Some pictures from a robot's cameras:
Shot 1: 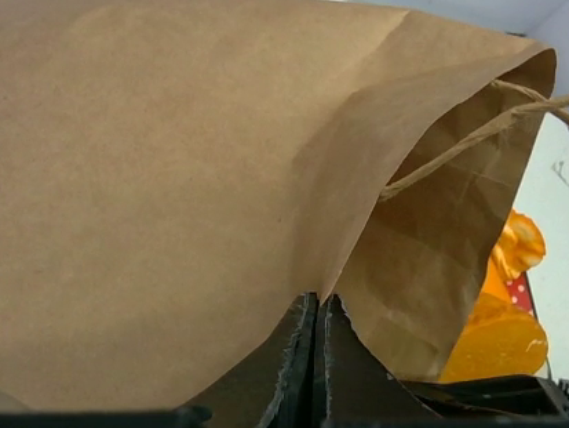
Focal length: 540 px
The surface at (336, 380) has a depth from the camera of 85 millimeters.
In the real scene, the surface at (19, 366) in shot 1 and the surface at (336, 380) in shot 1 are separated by 121 millimeters, point to point.
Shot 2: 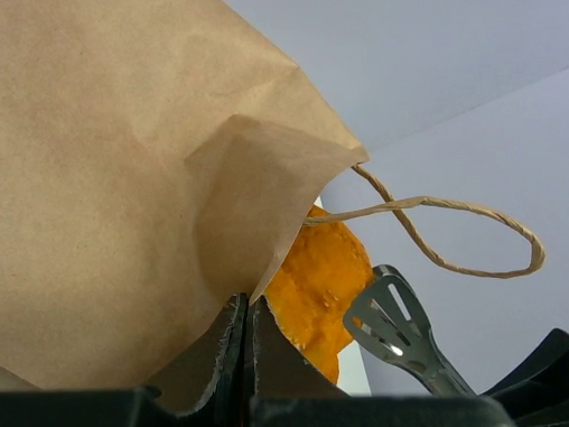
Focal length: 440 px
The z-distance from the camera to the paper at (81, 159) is 165 millimeters.
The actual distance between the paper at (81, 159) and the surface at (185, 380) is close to 117 millimeters.
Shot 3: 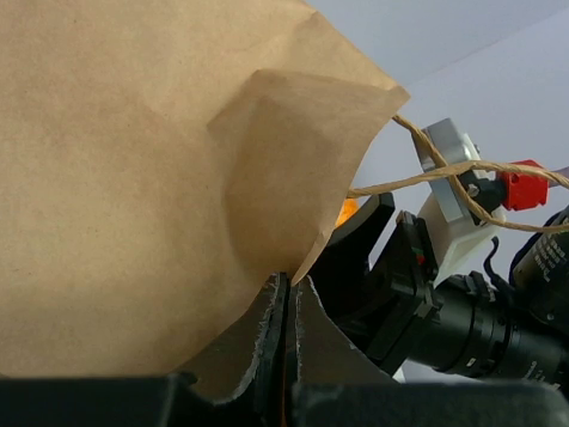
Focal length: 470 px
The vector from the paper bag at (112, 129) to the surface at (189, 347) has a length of 82 millimeters.
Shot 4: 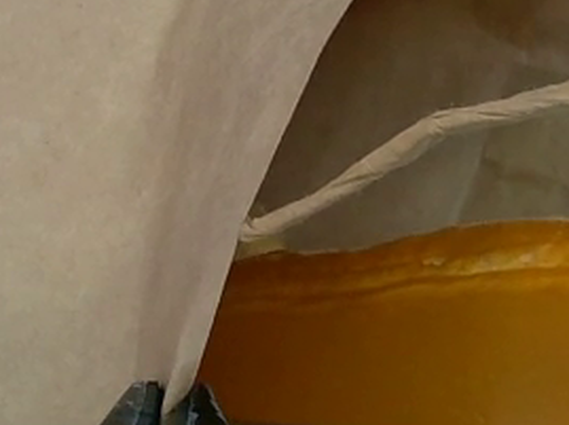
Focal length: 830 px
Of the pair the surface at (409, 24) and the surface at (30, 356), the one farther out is the surface at (409, 24).
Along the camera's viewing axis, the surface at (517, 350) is 182 millimeters out.
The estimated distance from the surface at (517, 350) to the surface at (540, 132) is 145 millimeters.
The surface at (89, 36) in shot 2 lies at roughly 173 millimeters from the camera.
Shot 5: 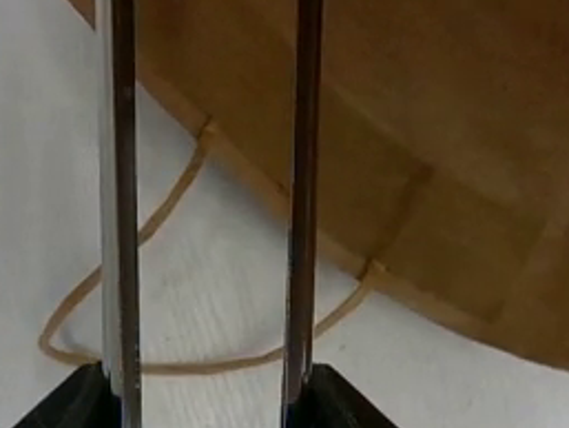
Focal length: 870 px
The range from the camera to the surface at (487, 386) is 305 millimeters.
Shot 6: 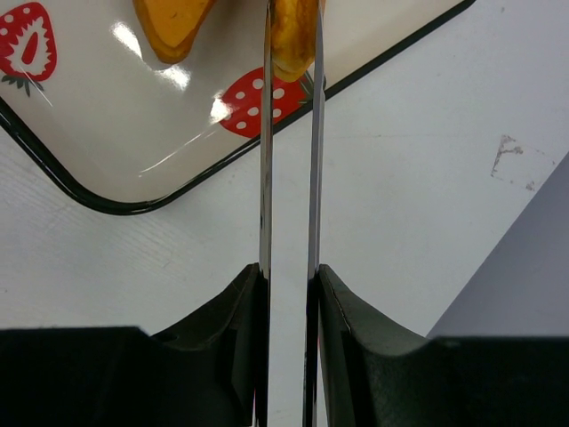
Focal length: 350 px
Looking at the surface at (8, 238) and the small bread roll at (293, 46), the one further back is the surface at (8, 238).
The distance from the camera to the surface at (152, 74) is 209 millimeters.
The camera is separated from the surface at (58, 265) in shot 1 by 181 millimeters.
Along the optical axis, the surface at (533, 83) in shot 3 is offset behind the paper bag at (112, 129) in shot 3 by 658 millimeters.
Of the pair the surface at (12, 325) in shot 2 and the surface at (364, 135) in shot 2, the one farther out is the surface at (364, 135) in shot 2.
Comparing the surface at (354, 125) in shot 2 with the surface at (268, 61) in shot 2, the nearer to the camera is the surface at (268, 61) in shot 2.
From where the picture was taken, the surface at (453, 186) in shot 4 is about 299 millimeters away.
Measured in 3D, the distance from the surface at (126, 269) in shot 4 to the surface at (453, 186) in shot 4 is 148 millimeters.
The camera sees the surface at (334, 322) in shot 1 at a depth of 116 millimeters.
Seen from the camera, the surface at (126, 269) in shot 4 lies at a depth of 187 millimeters.
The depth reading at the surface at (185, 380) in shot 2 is 78 millimeters.
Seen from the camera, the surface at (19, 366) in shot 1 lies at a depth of 169 millimeters.
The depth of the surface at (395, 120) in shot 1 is 160 millimeters.
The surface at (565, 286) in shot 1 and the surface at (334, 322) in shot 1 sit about 610 millimeters from each other.
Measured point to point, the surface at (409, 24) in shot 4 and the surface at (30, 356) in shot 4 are 178 millimeters apart.
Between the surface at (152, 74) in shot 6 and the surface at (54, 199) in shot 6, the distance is 96 millimeters.
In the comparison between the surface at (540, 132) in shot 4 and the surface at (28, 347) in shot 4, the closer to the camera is the surface at (28, 347) in shot 4.
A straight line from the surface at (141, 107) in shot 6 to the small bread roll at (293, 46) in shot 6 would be 109 millimeters long.
